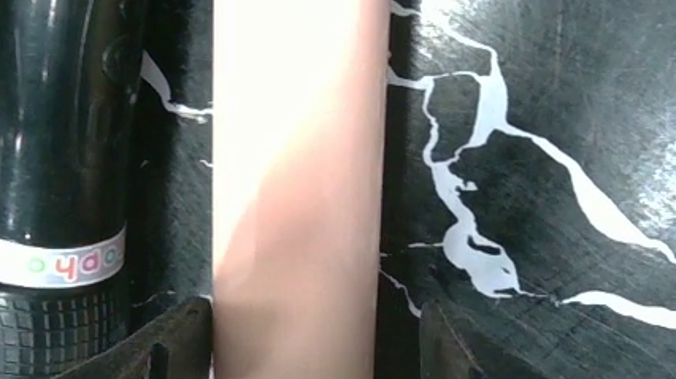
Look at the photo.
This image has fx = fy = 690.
Query: To get the black microphone seen at <48, 83> over to the beige microphone seen at <297, 160>, would it have to go right or left in the image?
A) left B) right
Result: B
Query: Picture-wise, does getting the black microphone seen at <48, 83> to the beige microphone seen at <297, 160> require moving it down or up?
A) down B) up
Result: A
Query: Would the fingertips undershoot the level of the black microphone seen at <48, 83> were the gripper moved 0.5 inches forward along its axis?
A) Yes B) No
Result: A
